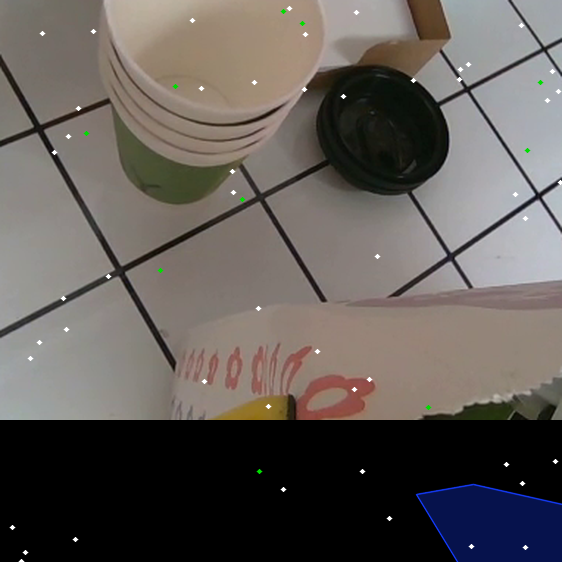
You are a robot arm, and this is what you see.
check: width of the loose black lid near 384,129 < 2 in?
No

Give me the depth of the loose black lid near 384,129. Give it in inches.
Along the camera's viewing axis, the loose black lid near 384,129 is 15.8 in out.

